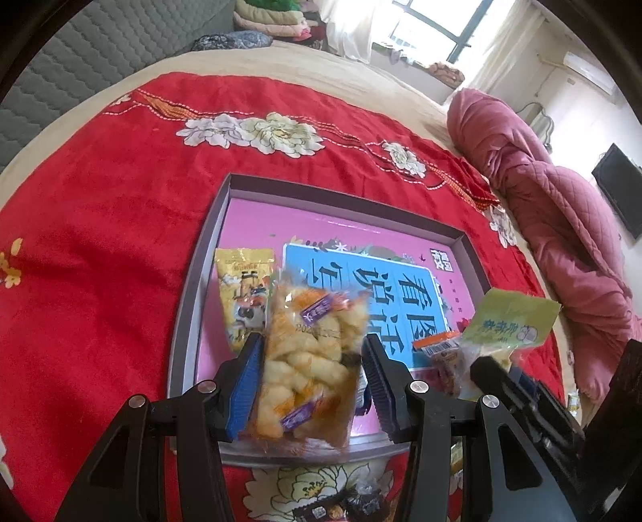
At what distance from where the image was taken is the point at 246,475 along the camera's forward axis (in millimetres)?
107

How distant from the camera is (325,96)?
1.472ft

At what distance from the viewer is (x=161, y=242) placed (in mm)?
168

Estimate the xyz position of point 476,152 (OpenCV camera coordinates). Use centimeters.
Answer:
(47.8, -36.6, 56.0)

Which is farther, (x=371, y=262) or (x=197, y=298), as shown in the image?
(x=371, y=262)

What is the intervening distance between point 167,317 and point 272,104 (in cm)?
39.0

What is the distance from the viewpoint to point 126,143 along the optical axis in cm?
21.3

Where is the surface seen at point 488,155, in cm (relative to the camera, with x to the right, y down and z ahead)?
(49.9, -34.4, 52.5)

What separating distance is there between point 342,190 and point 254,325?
0.21 m

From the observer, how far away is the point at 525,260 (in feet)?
1.29

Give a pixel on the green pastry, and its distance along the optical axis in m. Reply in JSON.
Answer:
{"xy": [508, 321], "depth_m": 0.114}

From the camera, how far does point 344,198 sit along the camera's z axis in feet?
0.80

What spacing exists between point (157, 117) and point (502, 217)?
2.195 ft

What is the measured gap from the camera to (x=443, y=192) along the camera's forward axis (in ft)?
1.25

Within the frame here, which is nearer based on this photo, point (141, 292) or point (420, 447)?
point (420, 447)

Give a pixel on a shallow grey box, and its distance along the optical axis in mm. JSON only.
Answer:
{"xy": [197, 277], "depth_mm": 155}

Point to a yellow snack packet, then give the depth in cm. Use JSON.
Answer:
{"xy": [244, 293], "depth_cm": 14.5}

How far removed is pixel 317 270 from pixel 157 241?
0.14 meters

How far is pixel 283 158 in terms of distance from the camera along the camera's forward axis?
11.27 inches

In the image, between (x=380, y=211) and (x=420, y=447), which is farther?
(x=380, y=211)

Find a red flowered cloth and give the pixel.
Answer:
(99, 225)

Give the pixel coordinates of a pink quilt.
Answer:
(561, 225)
